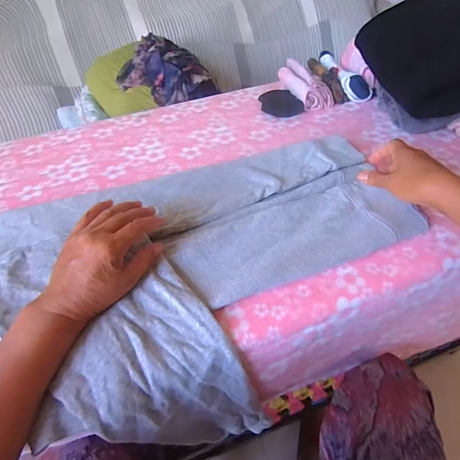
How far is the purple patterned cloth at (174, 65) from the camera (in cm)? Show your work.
Edges: (135, 50), (220, 92)
Actual size ~ 29.6 cm
Size in pixels = sqrt((220 - 135)**2 + (92 - 50)**2) = 95 px
Focal length ~ 300 px
Distance = focal length * actual size / size in pixels = 300 * 29.6 / 95 = 93.5 cm
